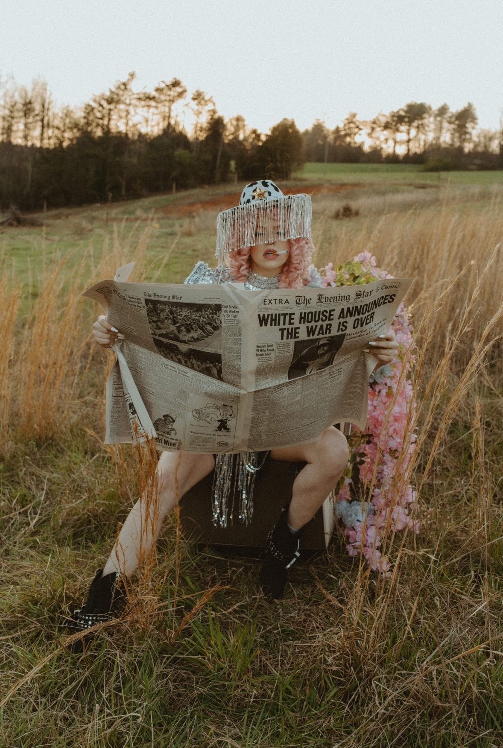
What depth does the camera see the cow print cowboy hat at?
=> From the lens, the cow print cowboy hat is about 178 cm away.
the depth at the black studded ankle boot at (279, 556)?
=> The camera sees the black studded ankle boot at (279, 556) at a depth of 174 cm.
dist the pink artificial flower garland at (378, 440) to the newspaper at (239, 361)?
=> The direct distance between the pink artificial flower garland at (378, 440) and the newspaper at (239, 361) works out to 55 cm.
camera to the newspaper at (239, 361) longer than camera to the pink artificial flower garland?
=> No.
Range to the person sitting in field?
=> In camera coordinates, the person sitting in field has a depth of 188 cm.
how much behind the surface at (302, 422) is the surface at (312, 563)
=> The depth gap between the surface at (302, 422) and the farther surface at (312, 563) is 34 cm.
